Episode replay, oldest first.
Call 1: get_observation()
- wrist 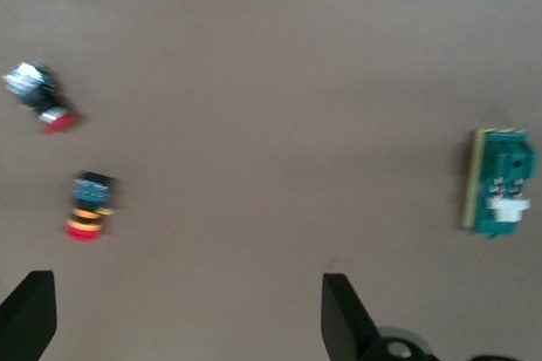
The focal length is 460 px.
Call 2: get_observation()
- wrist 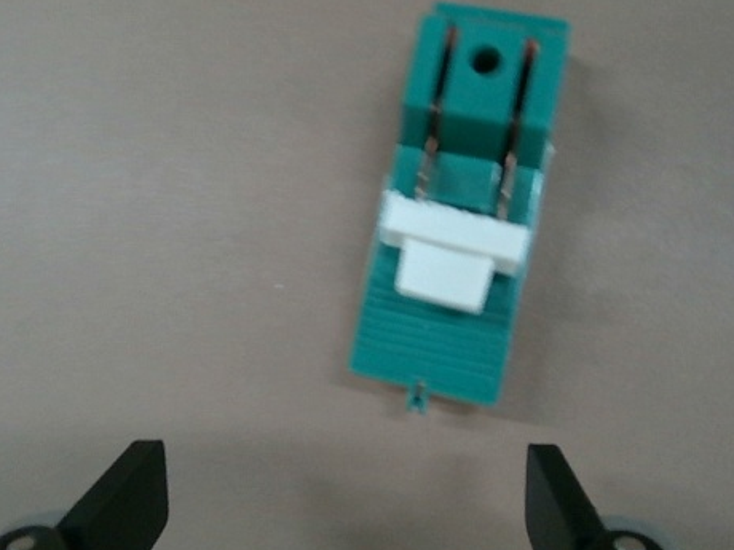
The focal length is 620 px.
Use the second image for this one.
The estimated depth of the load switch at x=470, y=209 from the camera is 18 cm.
